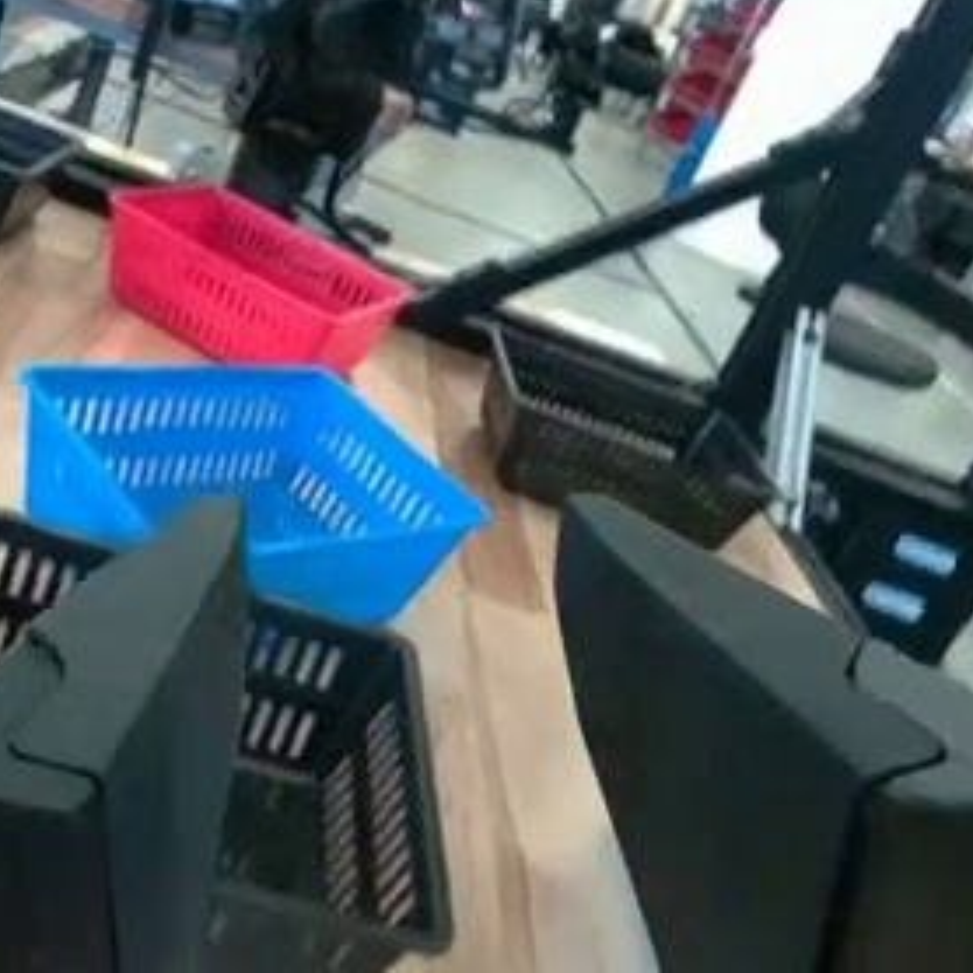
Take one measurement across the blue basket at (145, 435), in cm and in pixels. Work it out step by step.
Physical span ~ 16.7 cm
Edge pixels: (30, 398), (464, 534)
Span in pixels = sqrt((464 - 30)**2 + (534 - 398)**2) = 455 px
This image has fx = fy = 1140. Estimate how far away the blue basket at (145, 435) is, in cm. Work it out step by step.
Depth = focal length * physical span / span in pixels = 1140 * 16.7 / 455 = 41.8 cm
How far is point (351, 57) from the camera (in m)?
0.608
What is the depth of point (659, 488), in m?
0.606
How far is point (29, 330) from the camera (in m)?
0.570
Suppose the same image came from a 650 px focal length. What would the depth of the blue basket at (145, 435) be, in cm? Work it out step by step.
Depth = focal length * physical span / span in pixels = 650 * 16.7 / 455 = 23.9 cm
